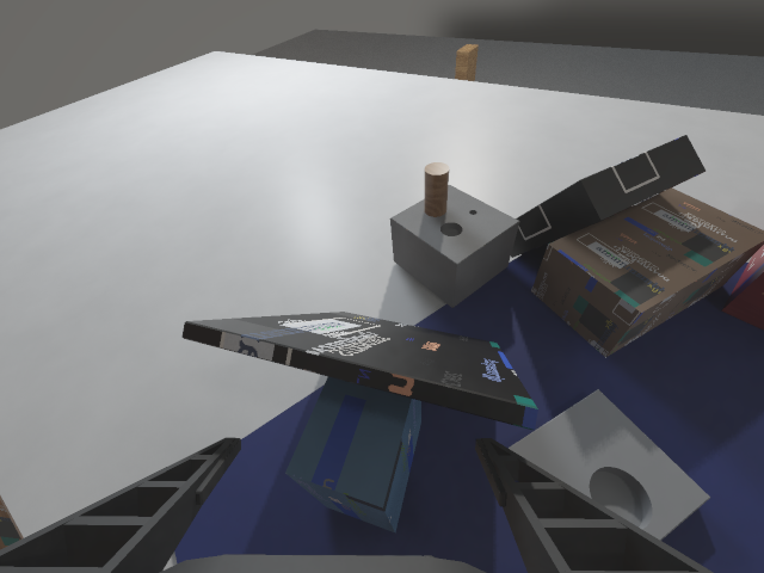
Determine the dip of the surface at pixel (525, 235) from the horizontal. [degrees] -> about 90 degrees
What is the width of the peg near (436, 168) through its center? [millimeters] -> about 18 millimeters
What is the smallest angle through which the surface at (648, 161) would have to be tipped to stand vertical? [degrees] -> about 54 degrees
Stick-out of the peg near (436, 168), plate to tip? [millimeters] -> about 37 millimeters
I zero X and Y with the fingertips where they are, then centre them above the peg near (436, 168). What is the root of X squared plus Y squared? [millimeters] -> about 199 millimeters
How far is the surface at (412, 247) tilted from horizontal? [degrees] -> about 90 degrees
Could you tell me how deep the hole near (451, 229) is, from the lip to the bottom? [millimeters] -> about 6 millimeters
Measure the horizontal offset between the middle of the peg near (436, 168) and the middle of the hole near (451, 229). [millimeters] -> about 27 millimeters
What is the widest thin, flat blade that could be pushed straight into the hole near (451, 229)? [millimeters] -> about 17 millimeters
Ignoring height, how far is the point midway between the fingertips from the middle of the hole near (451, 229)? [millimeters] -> about 177 millimeters
